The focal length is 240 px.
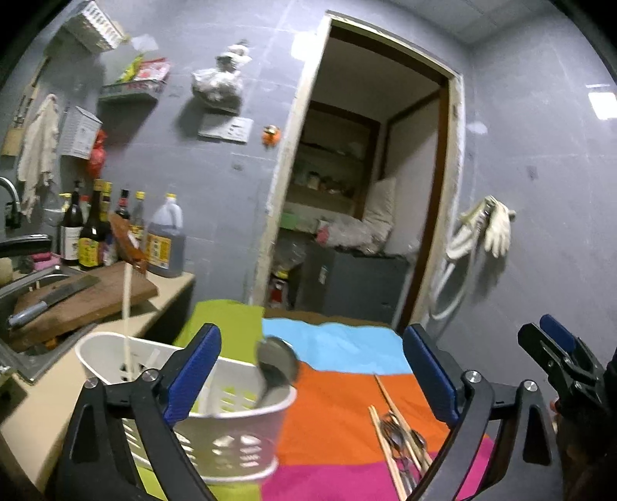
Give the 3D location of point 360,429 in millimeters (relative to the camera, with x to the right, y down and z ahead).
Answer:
(70, 232, 259)

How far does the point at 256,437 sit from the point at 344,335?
0.39 metres

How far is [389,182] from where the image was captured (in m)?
1.65

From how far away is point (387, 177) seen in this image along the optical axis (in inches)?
70.85

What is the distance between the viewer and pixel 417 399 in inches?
12.95

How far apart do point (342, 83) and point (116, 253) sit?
6.965 ft

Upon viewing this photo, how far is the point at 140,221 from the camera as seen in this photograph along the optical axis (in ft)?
2.17

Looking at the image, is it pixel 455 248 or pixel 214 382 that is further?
pixel 455 248

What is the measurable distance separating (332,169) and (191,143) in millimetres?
1590

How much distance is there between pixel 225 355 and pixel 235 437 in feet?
0.78

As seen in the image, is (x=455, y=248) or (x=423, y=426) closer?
(x=423, y=426)

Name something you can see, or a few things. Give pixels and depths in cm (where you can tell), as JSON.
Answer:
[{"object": "metal spoon", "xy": [276, 370], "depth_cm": 16.9}, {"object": "wooden cutting board", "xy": [89, 305]}, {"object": "white slotted utensil basket", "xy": [228, 432], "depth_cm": 12.5}, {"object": "cleaver", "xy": [50, 297]}, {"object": "colourful cloth", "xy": [339, 409], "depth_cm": 29.4}, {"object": "pale chopstick", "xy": [126, 320]}]

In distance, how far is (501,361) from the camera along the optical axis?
0.58m

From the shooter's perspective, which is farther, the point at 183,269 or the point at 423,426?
the point at 183,269

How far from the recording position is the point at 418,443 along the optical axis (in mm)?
225

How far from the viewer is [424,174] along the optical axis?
129.3 cm

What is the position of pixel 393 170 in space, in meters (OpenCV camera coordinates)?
(0.664, -0.716, 1.713)

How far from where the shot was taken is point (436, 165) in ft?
3.15
